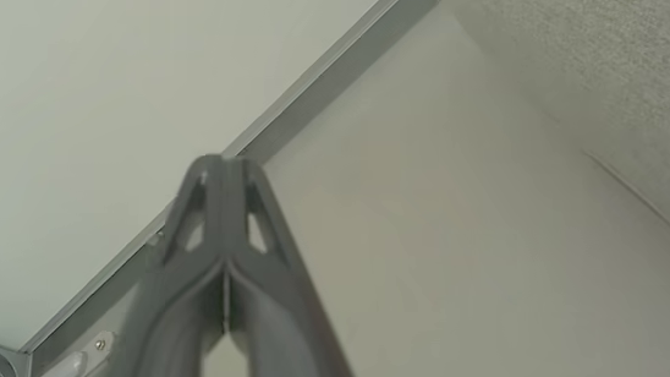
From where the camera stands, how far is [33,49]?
62.1 centimetres

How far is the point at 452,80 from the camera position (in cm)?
72.4

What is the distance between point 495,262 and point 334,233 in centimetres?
19.6

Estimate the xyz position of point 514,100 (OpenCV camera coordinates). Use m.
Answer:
(0.180, -0.092, 0.662)

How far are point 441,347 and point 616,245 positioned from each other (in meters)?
0.170

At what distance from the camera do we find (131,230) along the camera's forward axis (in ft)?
2.765

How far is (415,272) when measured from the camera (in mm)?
646

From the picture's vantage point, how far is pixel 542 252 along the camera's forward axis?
1.893 feet

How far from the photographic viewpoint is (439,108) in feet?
2.354

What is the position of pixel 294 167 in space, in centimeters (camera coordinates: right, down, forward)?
(-5.6, -2.9, 83.1)

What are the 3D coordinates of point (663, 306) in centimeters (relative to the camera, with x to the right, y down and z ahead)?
(23.5, 8.4, 50.6)

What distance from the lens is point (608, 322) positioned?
52.4 cm

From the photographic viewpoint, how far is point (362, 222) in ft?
2.345

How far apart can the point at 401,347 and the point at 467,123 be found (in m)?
0.245

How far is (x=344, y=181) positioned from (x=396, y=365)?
23.2 centimetres

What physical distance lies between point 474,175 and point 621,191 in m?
0.134

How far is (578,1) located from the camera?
274mm

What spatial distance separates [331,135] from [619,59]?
1.828ft
